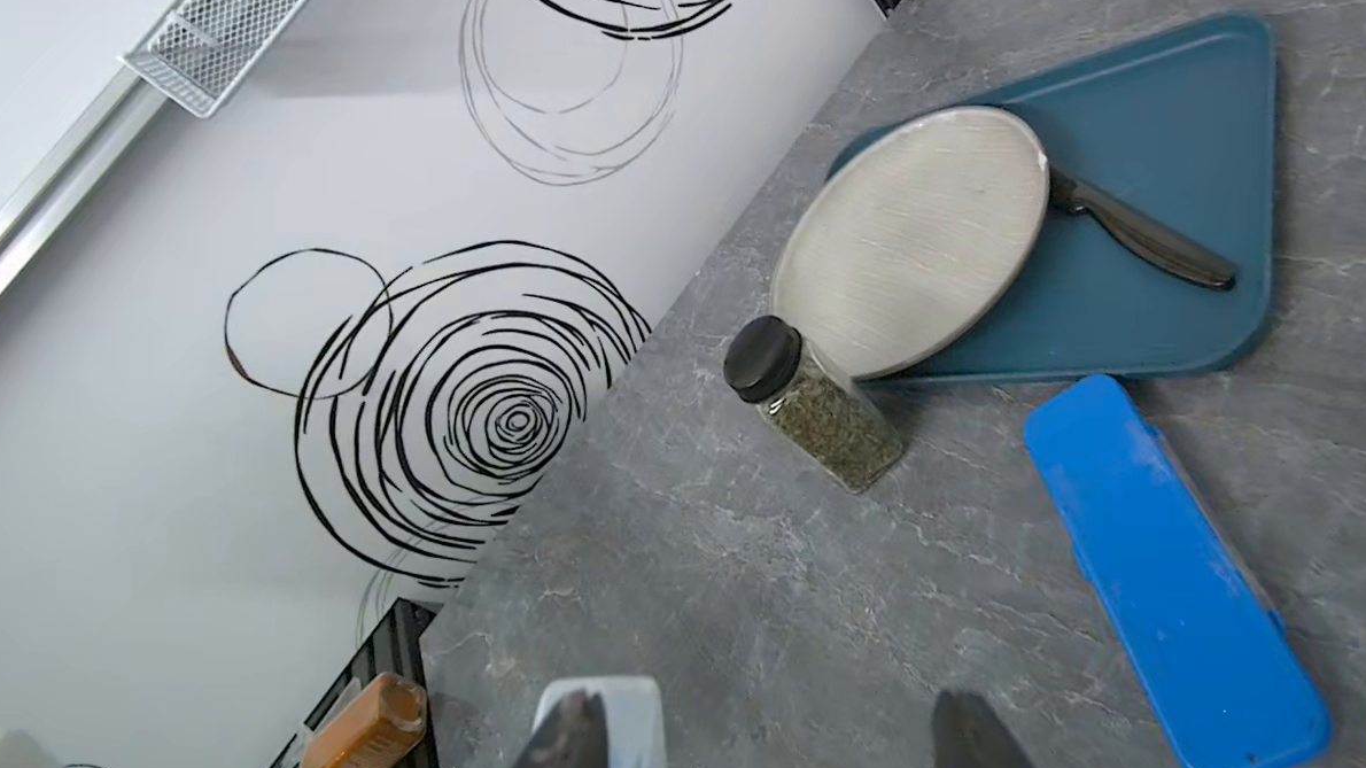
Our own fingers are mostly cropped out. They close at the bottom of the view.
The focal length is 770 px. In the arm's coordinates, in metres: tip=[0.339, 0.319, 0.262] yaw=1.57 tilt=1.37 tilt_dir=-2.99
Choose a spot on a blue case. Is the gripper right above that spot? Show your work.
Blue case: pixel (1231, 690)
Where the gripper would land: below the image
Gap right in the image ≈ 0.029 m
Gap up in the image ≈ 0.078 m
Image right, in the arm's axes = (cos(yaw), sin(yaw)) = (cos(1.57), sin(1.57)) = (0.001, 1.000)
Image up, in the arm's axes = (-sin(yaw), cos(yaw)) = (-1.000, 0.001)
Move = gap right × image right + gap up × image up = 0.029 × (0.001, 1.000) + 0.078 × (-1.000, 0.001) = (-0.078, 0.029) m
Target = tip + move = (0.339, 0.319) + (-0.078, 0.029) = (0.261, 0.348) m
Distance to move = √((-0.078)² + 0.029²) = 0.083 m
Lined up (within 0.02 m)? 0.083 ≥ 0.02, so no
